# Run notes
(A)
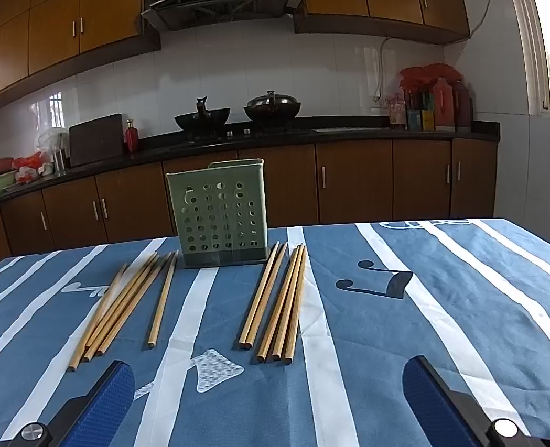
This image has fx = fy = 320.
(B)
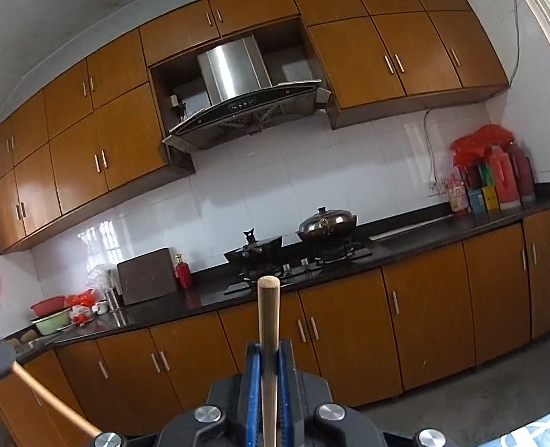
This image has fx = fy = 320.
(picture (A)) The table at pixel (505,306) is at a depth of 0.29 m.
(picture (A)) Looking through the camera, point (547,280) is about 0.33 m away.
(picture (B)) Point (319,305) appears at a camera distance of 1.35 m.
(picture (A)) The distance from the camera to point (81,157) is 1.88 m.
